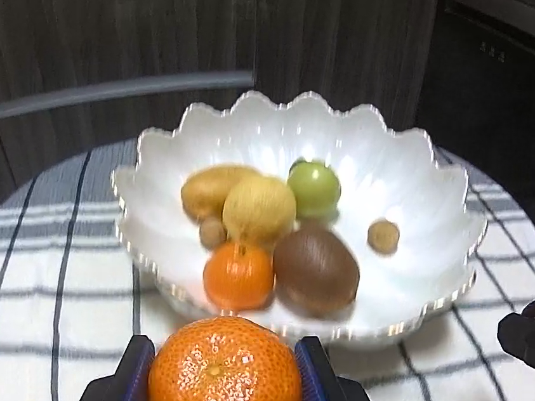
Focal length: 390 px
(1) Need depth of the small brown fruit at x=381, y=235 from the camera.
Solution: I'd estimate 29.5 cm.
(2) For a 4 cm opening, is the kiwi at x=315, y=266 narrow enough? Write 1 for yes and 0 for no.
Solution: 0
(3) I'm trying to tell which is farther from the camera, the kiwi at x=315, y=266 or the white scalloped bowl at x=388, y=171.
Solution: I'd go with the white scalloped bowl.
